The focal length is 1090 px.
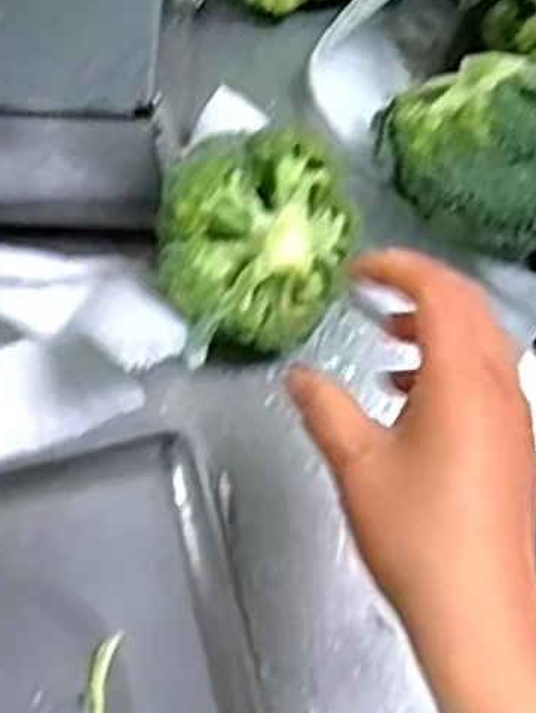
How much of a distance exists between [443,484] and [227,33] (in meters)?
0.418

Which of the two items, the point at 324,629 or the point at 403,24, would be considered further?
the point at 403,24

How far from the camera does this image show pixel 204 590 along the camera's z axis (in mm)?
492

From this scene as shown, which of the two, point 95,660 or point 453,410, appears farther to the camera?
point 95,660

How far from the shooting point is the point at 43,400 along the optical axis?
0.611 m

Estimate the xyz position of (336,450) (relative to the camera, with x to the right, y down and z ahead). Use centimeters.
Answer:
(2.4, 3.3, 38.1)

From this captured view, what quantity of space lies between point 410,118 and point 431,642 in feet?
1.032

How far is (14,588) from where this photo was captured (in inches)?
19.50

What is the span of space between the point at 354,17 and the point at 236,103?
0.084 metres

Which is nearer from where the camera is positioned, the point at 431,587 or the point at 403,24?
the point at 431,587

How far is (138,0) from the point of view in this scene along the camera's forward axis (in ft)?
1.656

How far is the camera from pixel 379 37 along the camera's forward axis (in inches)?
26.31

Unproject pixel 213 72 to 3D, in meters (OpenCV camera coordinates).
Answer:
(-0.034, -0.178, 0.671)

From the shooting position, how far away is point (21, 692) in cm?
48.3

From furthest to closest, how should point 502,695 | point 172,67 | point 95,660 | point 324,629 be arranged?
point 172,67, point 324,629, point 95,660, point 502,695

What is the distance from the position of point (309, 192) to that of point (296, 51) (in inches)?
6.12

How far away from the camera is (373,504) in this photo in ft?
1.190

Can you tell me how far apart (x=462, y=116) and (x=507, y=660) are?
0.991 ft

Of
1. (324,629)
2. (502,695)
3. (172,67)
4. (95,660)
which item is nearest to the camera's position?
(502,695)

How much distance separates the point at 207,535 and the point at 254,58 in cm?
32.9

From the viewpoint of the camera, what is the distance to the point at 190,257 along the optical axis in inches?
22.14

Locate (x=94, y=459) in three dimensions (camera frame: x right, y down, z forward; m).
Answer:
(-0.081, 0.048, 0.508)

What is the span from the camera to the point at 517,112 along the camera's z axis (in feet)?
1.768
